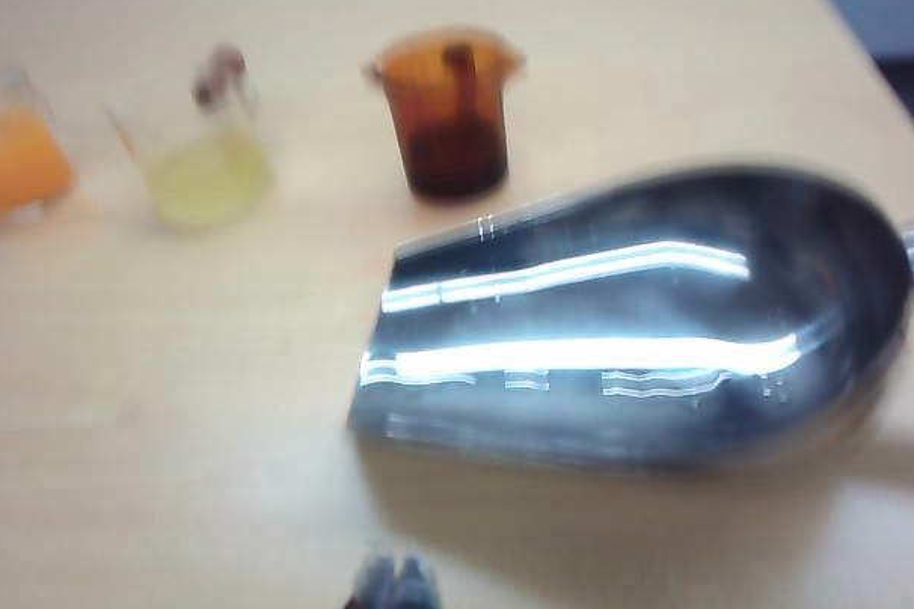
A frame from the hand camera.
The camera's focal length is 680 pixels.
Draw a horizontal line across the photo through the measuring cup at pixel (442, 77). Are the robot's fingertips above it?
No.
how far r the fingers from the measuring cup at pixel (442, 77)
26.0 cm.
